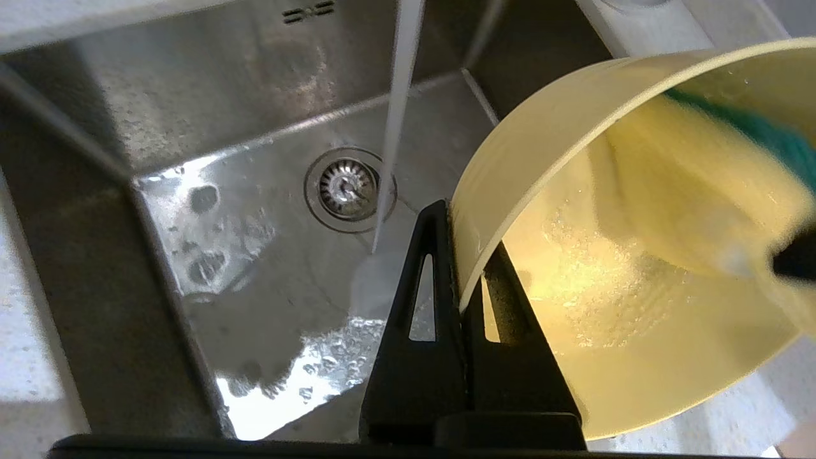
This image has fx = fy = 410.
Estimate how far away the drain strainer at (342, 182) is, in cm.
55.2
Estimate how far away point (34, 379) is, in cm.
24.0
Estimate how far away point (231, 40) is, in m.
0.380
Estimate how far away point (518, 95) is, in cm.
54.3
